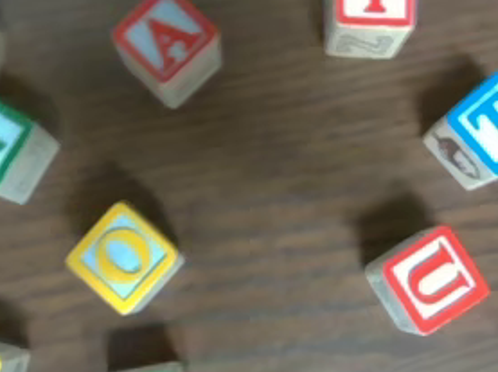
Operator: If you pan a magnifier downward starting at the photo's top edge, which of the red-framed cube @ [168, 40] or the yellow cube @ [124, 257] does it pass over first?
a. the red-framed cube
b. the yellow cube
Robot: a
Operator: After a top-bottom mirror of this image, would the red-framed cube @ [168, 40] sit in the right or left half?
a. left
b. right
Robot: a
